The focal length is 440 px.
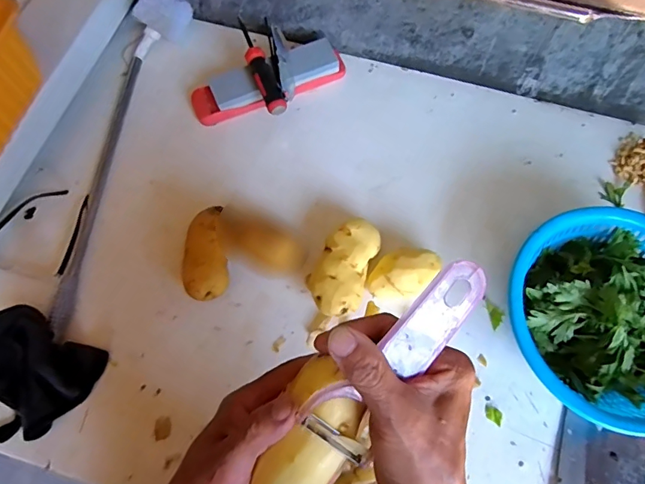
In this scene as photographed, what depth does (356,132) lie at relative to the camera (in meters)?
0.69

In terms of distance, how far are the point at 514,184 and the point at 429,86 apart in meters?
0.21

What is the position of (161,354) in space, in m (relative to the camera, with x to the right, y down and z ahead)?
(-0.205, 0.144, 0.589)

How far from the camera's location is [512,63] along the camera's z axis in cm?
64.9

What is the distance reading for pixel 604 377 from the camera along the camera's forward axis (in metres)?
0.48

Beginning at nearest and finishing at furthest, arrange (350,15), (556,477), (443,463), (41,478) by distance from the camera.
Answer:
1. (443,463)
2. (556,477)
3. (350,15)
4. (41,478)

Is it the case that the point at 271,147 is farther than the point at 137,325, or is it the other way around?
the point at 271,147

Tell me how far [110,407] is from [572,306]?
0.58 metres

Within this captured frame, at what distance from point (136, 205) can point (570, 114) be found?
0.68m

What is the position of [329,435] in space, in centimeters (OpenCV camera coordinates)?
(0.5, 11.9, 27.4)

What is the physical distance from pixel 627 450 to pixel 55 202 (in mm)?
828

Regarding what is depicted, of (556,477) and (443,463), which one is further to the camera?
(556,477)

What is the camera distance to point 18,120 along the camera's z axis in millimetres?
615

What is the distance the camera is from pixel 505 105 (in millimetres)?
699

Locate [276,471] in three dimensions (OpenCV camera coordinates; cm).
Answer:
(-2.8, 14.3, 28.0)

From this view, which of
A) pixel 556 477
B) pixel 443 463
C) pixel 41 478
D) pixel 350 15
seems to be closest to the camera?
pixel 443 463

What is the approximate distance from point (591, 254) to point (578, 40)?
0.29 metres

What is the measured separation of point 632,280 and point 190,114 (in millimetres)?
659

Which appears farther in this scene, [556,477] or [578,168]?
[578,168]

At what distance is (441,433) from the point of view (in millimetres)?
253

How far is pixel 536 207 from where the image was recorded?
0.63 meters

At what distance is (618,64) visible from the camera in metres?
0.59

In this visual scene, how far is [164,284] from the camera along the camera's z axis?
62.0cm
